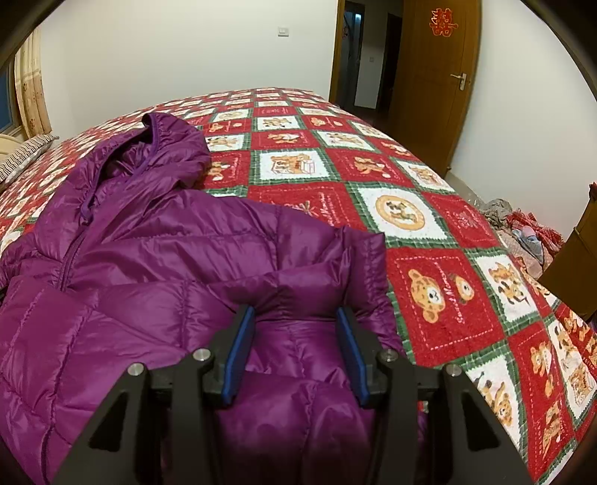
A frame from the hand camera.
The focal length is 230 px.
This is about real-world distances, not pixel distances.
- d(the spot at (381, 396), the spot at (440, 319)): 0.091 m
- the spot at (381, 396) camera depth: 0.060 m
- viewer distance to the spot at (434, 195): 0.231 m
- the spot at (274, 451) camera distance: 0.063 m
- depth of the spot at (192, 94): 1.377 m
